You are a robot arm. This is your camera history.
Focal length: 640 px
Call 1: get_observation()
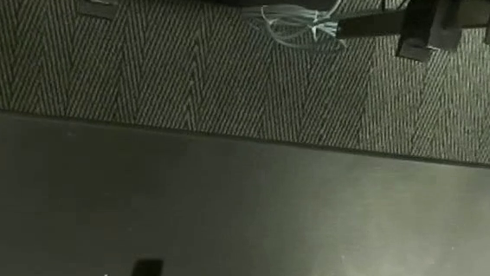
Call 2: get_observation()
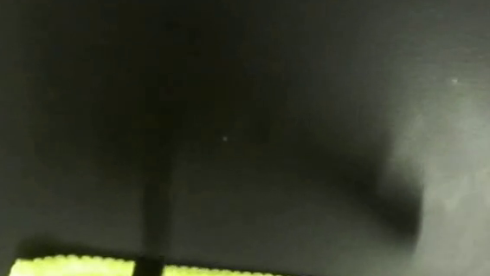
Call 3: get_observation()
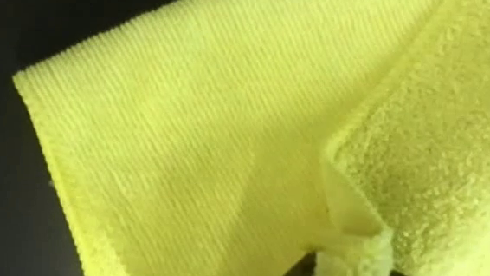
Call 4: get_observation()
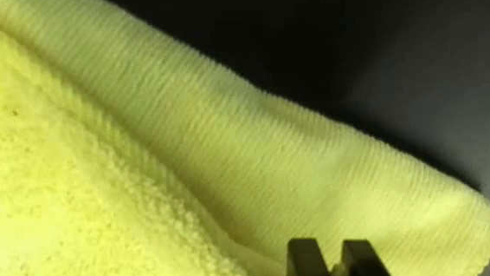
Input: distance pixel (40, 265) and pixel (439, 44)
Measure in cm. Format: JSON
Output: {"estimate_cm": 14.9}
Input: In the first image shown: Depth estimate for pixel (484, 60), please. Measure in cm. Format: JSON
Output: {"estimate_cm": 125.1}
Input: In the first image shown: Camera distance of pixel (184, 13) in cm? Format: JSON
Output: {"estimate_cm": 109.1}
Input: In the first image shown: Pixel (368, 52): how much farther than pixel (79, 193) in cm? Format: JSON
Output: {"estimate_cm": 82.8}
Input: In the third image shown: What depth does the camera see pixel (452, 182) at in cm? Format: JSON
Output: {"estimate_cm": 18.4}
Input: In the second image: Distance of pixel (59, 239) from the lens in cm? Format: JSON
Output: {"estimate_cm": 16.7}
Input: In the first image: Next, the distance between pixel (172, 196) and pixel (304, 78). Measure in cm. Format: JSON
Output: {"estimate_cm": 81.6}
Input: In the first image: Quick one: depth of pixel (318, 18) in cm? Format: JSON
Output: {"estimate_cm": 77.6}
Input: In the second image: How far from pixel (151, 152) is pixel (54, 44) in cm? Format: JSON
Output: {"estimate_cm": 3.6}
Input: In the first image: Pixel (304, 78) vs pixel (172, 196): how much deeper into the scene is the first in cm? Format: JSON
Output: {"estimate_cm": 79.0}
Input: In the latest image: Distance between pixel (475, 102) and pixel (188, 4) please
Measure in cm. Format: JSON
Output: {"estimate_cm": 9.7}
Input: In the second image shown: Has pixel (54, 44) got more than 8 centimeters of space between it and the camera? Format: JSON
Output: {"estimate": true}
